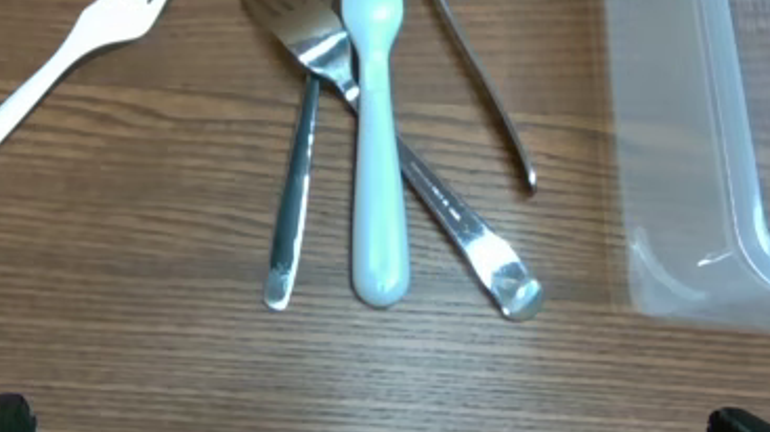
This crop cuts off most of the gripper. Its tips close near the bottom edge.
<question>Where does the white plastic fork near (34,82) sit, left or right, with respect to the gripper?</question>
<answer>Left</answer>
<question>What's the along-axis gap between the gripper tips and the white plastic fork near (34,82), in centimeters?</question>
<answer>About 19.7 centimeters</answer>
